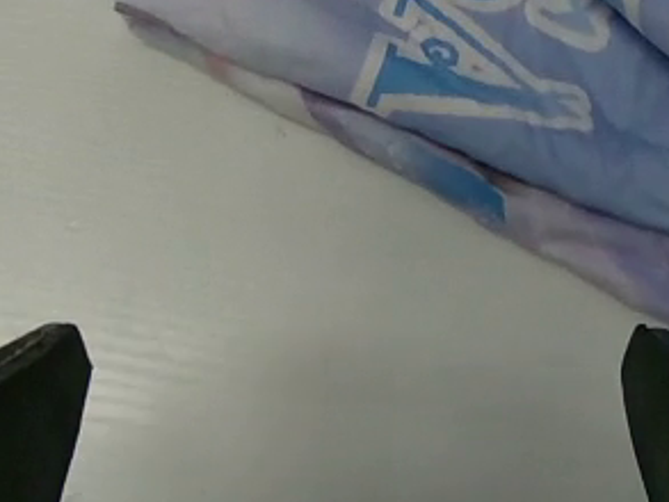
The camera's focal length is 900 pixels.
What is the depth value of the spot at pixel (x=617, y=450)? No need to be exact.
12 inches.
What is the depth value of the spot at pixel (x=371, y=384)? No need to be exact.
11 inches.
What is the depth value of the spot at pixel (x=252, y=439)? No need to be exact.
11 inches.
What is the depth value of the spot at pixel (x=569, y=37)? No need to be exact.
13 inches.
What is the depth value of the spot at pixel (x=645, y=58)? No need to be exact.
13 inches.
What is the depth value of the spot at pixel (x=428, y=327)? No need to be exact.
12 inches.
